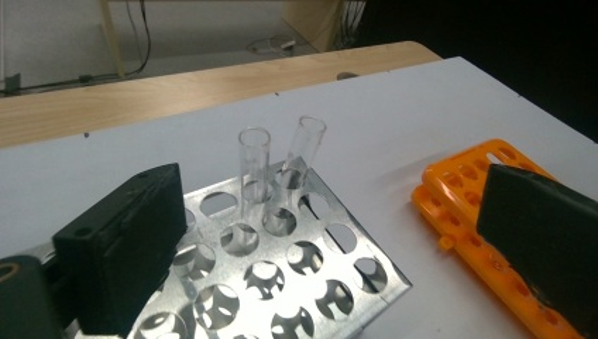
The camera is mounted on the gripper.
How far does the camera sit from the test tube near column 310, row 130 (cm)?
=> 16.0 cm
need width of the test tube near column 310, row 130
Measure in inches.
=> 0.6 in
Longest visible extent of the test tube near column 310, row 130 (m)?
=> 0.044 m
